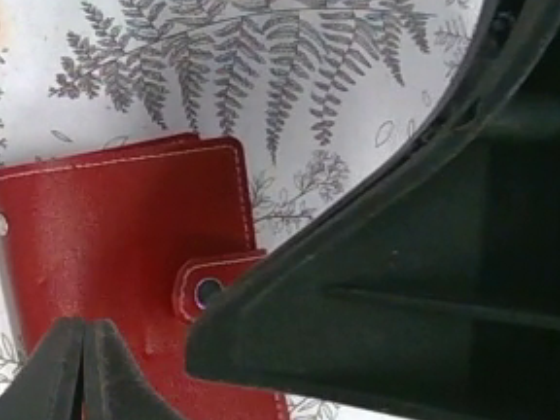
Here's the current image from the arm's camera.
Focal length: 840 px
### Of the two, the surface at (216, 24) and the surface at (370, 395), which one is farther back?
surface at (216, 24)

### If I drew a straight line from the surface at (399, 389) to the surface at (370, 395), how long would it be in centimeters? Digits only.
0.6

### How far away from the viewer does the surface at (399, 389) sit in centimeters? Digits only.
18.3

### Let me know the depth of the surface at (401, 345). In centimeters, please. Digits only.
18.5

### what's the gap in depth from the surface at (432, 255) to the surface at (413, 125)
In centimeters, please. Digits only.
15.1

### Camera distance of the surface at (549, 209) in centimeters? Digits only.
18.0

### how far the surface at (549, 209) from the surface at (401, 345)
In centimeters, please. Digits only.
4.0

